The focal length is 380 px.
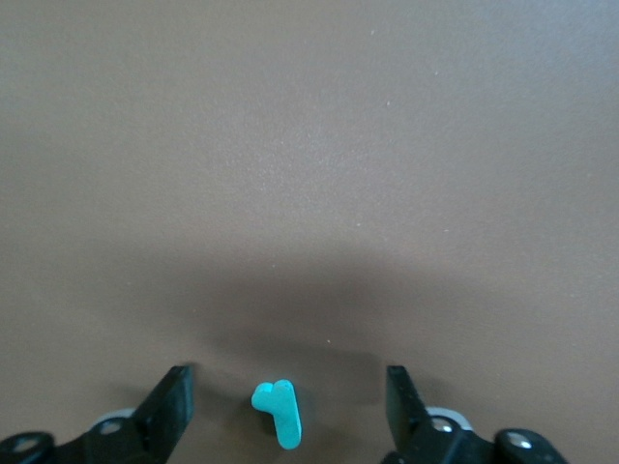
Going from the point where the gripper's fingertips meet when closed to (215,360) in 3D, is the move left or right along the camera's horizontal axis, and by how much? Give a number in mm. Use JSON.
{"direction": "left", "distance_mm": 30}

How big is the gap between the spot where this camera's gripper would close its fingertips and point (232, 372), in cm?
2.5

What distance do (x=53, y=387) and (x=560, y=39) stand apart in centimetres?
25.2

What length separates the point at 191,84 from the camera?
15.1 cm

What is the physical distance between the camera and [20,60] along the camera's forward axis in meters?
0.151

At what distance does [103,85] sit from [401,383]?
0.165 meters

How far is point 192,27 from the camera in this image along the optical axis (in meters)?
0.150

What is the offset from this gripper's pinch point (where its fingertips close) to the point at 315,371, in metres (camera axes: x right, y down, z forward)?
(0.012, -0.006, -0.010)

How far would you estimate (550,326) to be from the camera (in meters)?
0.153

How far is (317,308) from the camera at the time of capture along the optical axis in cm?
15.3

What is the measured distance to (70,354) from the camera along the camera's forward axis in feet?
0.507

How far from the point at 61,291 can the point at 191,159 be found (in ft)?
0.253

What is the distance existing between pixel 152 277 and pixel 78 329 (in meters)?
0.038

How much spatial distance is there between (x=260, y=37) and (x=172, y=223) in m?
0.084

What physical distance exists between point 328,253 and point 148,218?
0.075 meters

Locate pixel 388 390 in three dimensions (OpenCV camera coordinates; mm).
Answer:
(30, 60, 146)

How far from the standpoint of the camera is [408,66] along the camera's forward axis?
0.150 meters

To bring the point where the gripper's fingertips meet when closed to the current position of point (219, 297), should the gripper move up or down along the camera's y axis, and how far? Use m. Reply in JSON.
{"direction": "up", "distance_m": 0.037}

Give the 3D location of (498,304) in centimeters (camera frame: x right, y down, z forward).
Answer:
(7.6, 2.8, 15.3)

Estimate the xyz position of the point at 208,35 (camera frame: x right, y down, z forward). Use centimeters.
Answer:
(-4.2, -8.1, 15.0)

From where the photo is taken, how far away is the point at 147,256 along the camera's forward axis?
0.502ft

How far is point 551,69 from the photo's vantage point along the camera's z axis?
5.91 inches
